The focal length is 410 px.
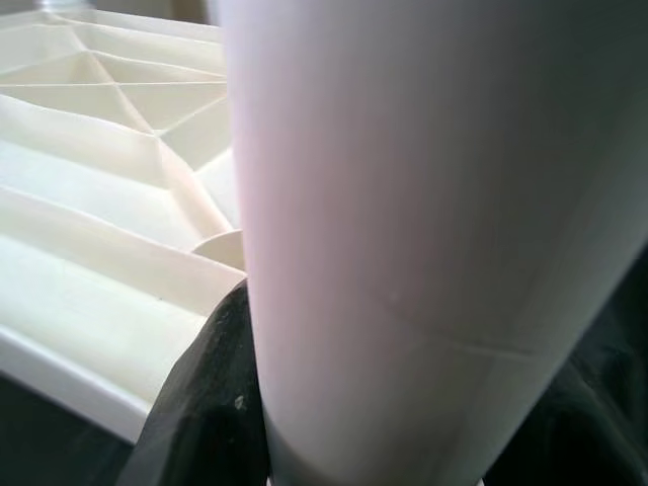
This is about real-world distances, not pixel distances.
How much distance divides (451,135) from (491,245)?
0.045ft

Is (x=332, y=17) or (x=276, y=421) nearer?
(x=332, y=17)

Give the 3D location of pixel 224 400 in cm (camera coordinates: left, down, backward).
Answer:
(1.4, 2.2, -5.6)

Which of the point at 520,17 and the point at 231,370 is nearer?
the point at 520,17

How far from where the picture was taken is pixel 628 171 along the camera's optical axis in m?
0.041

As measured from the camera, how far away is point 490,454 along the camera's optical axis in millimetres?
59

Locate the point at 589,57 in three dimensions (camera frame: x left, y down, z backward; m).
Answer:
(-0.024, -0.016, -0.036)

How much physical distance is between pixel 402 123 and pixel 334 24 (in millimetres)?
12

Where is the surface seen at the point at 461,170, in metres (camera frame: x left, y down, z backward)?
(-0.014, -0.007, -0.042)

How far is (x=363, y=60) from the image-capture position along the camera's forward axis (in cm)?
4.0

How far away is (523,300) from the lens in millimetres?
50

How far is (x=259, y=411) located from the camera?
60mm

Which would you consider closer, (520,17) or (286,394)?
(520,17)

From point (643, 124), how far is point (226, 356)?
0.191 ft

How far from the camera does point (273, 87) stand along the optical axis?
4.6 cm

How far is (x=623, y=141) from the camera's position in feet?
0.130

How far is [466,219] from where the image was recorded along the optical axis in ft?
0.145

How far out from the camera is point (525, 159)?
40 millimetres

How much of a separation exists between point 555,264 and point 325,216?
27mm
